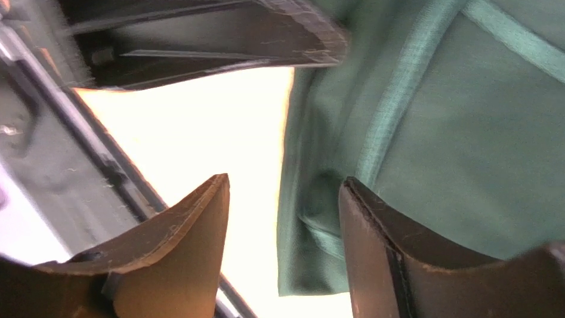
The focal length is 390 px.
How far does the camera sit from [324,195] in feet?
0.683

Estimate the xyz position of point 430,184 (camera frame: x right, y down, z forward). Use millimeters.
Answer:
(69, 12, 180)

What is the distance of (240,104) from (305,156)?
0.157 ft

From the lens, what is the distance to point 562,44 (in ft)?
0.454

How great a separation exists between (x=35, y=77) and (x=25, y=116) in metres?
0.035

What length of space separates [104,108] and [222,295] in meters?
0.160

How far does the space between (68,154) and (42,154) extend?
0.039 m

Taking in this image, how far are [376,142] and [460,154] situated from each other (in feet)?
0.125

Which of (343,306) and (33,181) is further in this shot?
(33,181)

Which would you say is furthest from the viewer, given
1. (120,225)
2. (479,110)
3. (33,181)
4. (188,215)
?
(33,181)

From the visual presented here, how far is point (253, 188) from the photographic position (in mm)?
233

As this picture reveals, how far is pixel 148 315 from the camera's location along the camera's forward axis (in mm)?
66

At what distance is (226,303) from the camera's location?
0.278 m

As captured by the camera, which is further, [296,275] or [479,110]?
[296,275]

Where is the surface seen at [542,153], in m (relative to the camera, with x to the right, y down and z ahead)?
(0.104, -0.002, 0.153)

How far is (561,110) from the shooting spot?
0.145 m

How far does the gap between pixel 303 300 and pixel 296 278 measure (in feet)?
0.075

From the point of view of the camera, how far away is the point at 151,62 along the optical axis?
0.123 metres

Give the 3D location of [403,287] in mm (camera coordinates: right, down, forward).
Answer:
(20, 22, 66)

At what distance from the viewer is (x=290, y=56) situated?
12.5cm

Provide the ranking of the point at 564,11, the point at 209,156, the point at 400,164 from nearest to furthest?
the point at 564,11 < the point at 400,164 < the point at 209,156

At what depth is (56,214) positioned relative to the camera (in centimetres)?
35.0

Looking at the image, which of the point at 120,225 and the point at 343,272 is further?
the point at 120,225
